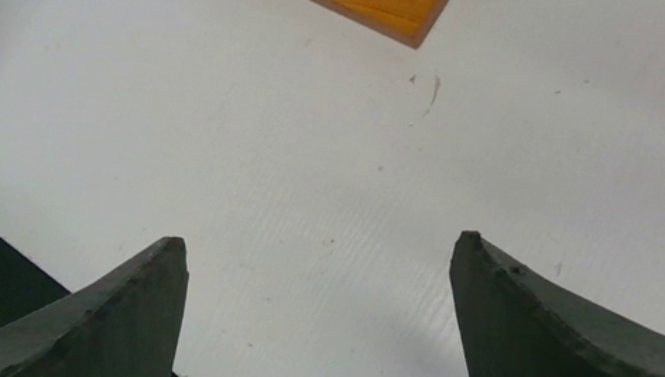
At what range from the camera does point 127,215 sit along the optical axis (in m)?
0.419

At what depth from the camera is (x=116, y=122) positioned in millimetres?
441

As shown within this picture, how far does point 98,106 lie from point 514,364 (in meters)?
0.413

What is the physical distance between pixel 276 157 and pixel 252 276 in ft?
0.254

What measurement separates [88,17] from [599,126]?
380 mm

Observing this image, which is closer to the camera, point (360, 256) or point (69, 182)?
point (360, 256)

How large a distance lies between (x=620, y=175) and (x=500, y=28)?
0.371ft

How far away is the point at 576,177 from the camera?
34.0 centimetres

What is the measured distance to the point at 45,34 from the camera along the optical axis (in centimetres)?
48.3

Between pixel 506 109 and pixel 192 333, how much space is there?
9.32 inches

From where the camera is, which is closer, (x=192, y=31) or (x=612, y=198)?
(x=612, y=198)

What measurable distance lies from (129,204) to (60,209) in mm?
58

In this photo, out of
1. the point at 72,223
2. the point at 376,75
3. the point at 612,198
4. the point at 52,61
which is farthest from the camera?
the point at 52,61

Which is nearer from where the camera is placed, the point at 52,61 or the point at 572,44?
the point at 572,44

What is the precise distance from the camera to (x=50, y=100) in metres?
0.465

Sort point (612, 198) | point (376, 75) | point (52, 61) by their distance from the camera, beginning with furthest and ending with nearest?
point (52, 61), point (376, 75), point (612, 198)

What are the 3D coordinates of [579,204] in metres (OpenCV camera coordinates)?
(0.136, 0.008, 0.336)

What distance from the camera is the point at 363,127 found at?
1.259ft

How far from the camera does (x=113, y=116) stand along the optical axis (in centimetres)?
44.3

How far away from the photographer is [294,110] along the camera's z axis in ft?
1.315

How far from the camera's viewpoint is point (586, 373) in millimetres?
75

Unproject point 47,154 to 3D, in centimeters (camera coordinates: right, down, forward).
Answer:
(-21.4, -2.6, 45.3)

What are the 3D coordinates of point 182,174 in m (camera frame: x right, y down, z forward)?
(-0.102, -0.010, 0.414)
